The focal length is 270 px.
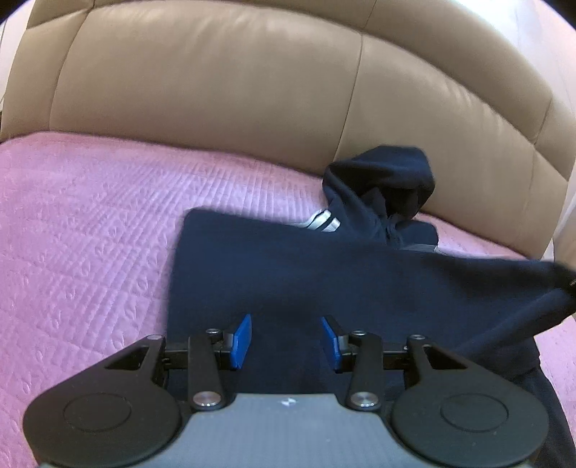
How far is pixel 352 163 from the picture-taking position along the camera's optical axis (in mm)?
422

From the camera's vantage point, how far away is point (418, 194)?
42.9cm

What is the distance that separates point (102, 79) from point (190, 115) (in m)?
0.231

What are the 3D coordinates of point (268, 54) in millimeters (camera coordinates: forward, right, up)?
(384, -33, 356)

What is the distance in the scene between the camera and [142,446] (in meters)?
0.038

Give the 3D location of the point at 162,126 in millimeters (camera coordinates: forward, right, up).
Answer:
(434, -238, 243)

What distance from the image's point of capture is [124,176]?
34.5 cm

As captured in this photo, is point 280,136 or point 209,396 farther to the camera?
point 280,136

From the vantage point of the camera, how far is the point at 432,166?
19.42 inches

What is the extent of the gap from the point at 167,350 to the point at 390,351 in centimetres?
8.5

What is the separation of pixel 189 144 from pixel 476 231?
724 millimetres

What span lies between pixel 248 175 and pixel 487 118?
59.3 centimetres

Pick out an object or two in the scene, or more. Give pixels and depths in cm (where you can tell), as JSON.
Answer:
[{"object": "navy hoodie", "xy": [288, 274]}, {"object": "tan leather headboard", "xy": [216, 90], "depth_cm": 40.8}]

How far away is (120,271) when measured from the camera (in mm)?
216

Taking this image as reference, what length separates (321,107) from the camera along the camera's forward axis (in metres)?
0.435

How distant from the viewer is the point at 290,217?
0.377 meters

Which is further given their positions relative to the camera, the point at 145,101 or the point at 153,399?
the point at 145,101

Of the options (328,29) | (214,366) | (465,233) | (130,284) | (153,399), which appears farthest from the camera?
(465,233)
